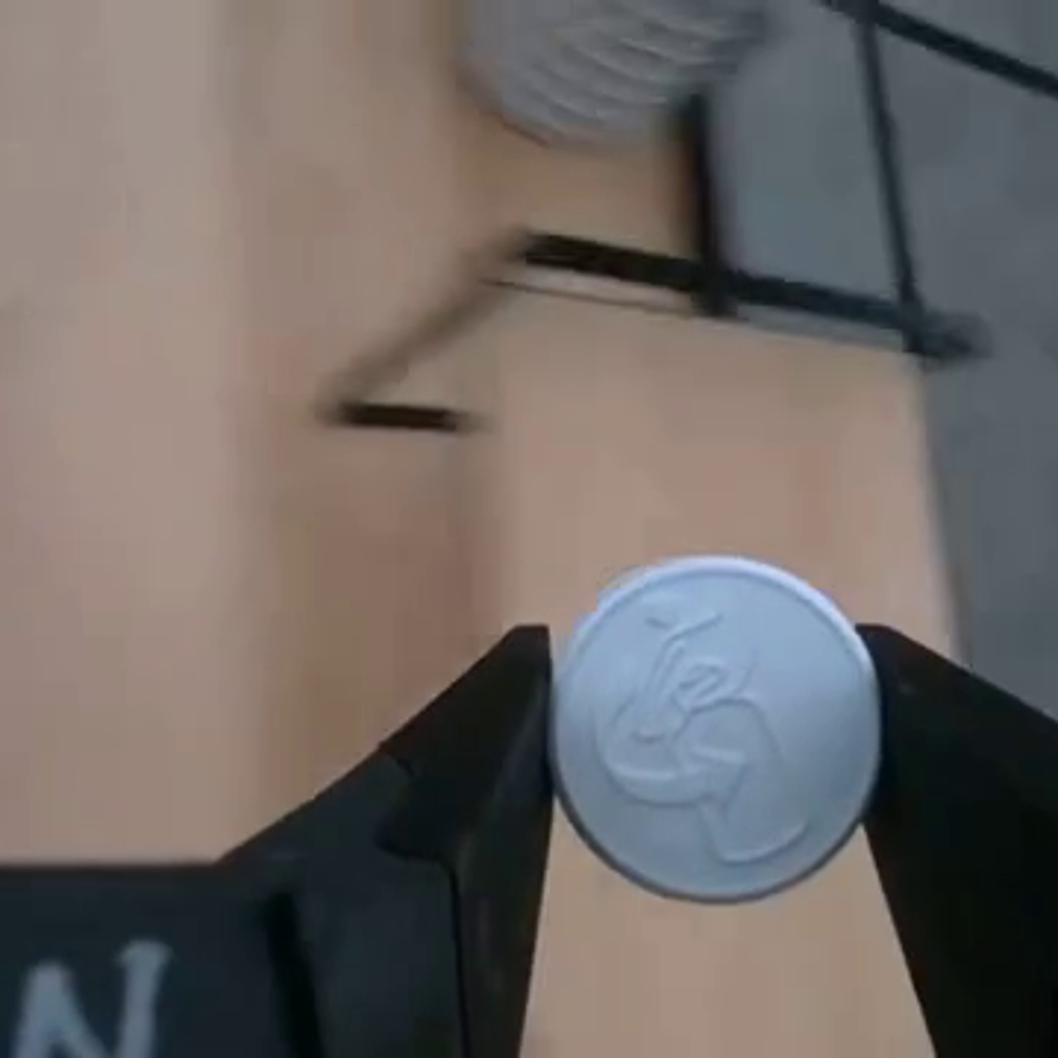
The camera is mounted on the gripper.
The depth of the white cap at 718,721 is 3.6 in.
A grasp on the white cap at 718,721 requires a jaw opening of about 1.2 in.
